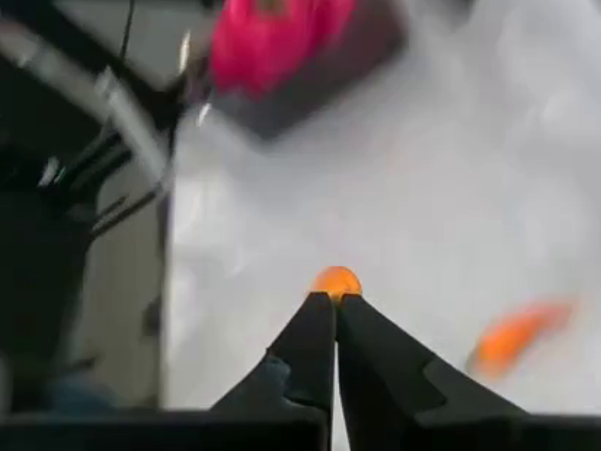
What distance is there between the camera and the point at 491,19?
1.200 feet

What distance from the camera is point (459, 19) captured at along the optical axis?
38.6 centimetres

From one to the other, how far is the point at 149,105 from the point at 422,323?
1.466 ft

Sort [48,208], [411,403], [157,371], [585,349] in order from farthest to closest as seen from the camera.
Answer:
1. [48,208]
2. [157,371]
3. [585,349]
4. [411,403]

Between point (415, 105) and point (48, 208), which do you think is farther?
point (48, 208)

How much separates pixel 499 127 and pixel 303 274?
0.571 feet

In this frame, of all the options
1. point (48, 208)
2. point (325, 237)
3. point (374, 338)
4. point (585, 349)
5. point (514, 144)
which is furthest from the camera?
point (48, 208)

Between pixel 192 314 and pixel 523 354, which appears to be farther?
pixel 192 314

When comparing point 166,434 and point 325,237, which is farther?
point 325,237

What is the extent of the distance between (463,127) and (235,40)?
0.630 feet

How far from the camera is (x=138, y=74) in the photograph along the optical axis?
0.56 metres

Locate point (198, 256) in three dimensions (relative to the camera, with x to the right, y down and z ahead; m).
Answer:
(-0.098, 0.030, 0.454)

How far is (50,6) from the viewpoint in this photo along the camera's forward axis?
1.558 ft

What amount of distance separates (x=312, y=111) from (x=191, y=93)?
0.13 metres

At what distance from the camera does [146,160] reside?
0.56 meters

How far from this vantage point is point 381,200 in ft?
1.15

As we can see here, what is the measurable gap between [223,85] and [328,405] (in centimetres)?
42.3

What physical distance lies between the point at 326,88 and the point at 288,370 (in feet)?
1.23

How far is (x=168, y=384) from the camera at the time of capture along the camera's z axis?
39.8cm

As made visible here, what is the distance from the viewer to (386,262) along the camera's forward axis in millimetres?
324

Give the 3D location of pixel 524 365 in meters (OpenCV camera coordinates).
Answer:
(0.117, 0.073, 0.245)

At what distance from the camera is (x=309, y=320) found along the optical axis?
88mm

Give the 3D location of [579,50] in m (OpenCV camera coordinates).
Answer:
(0.182, -0.114, 0.308)
